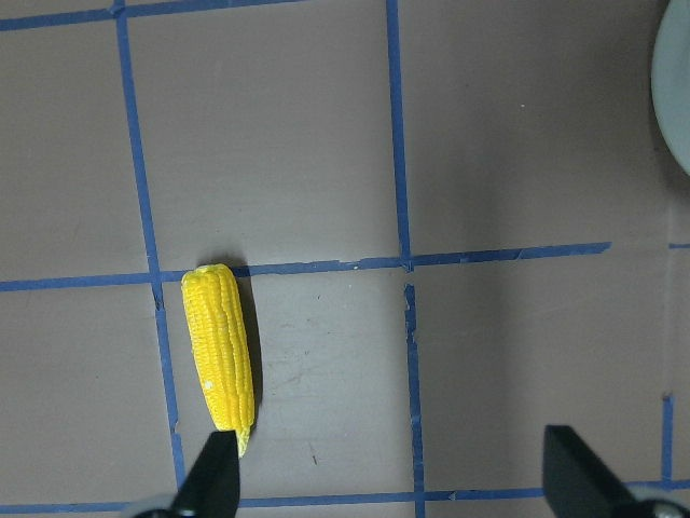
**At what distance from the camera does the corn at (218, 351) appear, in meters? Leave out the unit.**
0.449

**How far from pixel (342, 110) is the corn at (218, 351), in meters? Leave out the unit.**
0.244

**How far does the camera sit from pixel (165, 319), in meters? Leave out the unit.**
0.493

**What's the distance from my viewpoint to pixel (19, 395), in meters? Leave out the unit.**
0.513

**What distance is there between pixel (165, 319) and pixel (312, 239), in meters? Leave out the unit.**
0.167

**For this image, determine the depth of pixel (56, 221). Answer in meters. Leave out the unit.**
0.482

**Can you tell how far pixel (312, 239) is from the camera, in meters? Leave out the unit.**
0.473

